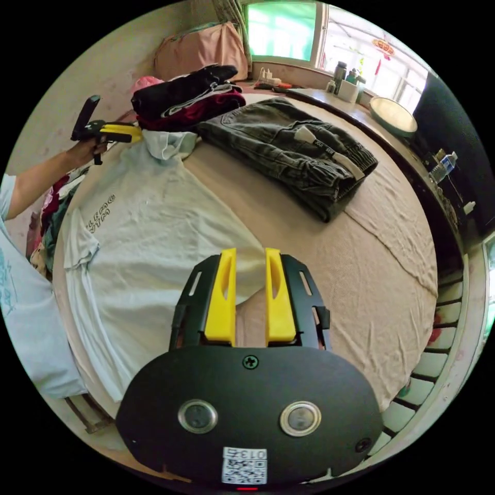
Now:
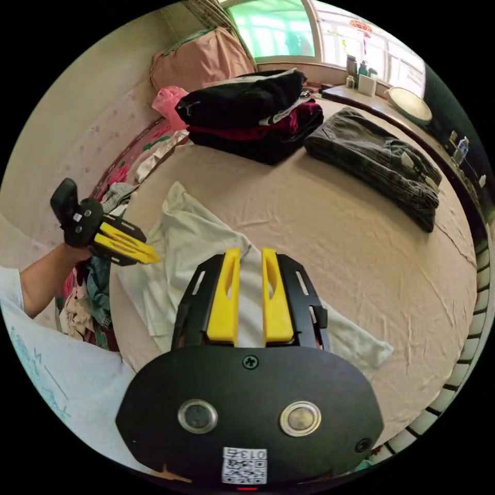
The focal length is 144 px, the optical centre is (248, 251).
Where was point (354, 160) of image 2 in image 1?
[226, 139]
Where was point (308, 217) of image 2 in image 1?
[163, 191]
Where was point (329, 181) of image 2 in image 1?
[201, 162]
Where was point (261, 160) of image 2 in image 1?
hidden
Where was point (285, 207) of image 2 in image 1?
[153, 183]
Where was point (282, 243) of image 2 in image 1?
[136, 210]
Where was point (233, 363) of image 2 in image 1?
on the gripper
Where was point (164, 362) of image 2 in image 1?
on the gripper
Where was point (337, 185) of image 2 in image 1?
[208, 164]
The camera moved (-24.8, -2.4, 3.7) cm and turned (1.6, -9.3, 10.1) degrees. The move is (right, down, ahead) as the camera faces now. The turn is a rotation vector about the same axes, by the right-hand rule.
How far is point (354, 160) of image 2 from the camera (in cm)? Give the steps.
In image 1: (226, 139)
Lens distortion: too large to triangulate
Depth ≈ 20.2 cm
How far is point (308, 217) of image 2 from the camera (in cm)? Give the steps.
In image 1: (163, 191)
Lens distortion: too large to triangulate
Depth ≈ 23.3 cm
